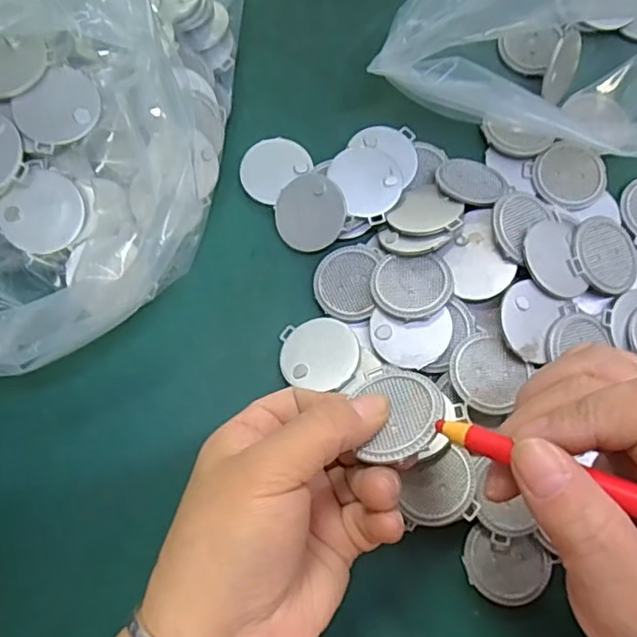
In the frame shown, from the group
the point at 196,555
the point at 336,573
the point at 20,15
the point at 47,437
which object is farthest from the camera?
the point at 47,437

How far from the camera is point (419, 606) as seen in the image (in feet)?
0.936

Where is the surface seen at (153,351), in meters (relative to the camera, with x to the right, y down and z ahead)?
(-0.087, 0.017, 0.314)

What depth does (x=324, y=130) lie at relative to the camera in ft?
1.147

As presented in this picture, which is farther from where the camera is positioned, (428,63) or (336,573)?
(428,63)

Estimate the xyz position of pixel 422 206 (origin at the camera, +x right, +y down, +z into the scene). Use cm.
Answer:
(5.6, -6.0, 32.2)

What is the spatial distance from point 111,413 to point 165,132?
0.147 meters

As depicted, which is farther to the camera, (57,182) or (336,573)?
(57,182)

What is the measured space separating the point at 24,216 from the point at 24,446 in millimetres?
115

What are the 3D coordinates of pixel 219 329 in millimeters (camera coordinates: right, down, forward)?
(-53, 6, 317)

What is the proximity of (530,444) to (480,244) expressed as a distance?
151 mm

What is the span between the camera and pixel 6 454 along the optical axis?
11.84 inches

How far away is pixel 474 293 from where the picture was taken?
0.301m

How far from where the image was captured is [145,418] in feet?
1.011

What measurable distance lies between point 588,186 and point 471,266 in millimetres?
93

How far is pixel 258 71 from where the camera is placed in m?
0.356

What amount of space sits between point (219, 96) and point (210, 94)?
0.51 inches

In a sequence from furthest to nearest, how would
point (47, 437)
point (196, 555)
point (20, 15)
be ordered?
point (47, 437) > point (20, 15) > point (196, 555)

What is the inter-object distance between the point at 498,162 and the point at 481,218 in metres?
0.049

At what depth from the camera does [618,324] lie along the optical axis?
0.300 m

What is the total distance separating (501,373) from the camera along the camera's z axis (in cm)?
29.0

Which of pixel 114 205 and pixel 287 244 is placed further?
pixel 287 244

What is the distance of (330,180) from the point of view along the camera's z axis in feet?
1.051
